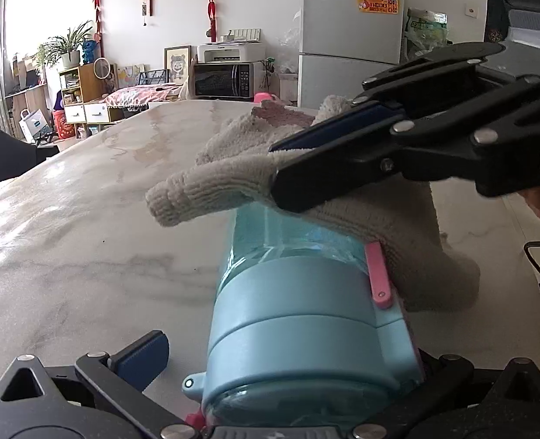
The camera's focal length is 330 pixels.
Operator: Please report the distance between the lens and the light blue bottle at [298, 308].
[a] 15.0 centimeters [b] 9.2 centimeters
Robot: b
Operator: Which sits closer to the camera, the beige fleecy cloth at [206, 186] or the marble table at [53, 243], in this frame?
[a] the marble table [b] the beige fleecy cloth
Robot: b
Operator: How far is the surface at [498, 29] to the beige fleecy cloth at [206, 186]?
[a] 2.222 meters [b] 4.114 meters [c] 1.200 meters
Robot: a
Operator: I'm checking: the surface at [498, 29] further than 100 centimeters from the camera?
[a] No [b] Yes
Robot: b
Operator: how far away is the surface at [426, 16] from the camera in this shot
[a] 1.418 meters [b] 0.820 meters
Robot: a
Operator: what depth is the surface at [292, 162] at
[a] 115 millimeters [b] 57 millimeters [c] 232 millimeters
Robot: a
